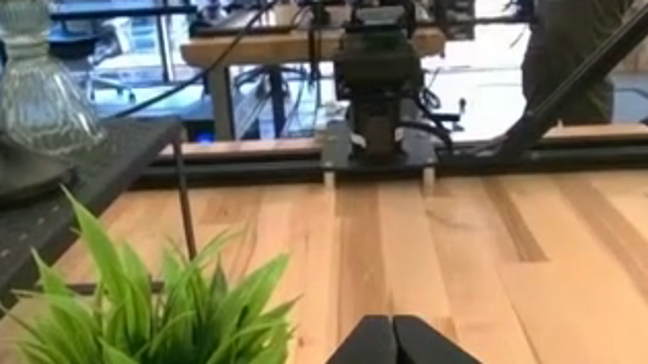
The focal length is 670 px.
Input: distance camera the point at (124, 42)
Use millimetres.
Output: about 4231 mm
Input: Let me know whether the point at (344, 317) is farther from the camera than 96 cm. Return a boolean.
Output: false
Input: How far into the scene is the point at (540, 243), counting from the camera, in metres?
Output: about 0.577 m
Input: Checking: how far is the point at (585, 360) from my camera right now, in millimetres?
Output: about 411 mm
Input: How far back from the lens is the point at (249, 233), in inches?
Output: about 24.9 in
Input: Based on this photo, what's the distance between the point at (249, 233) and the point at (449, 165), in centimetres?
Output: about 25.6 cm
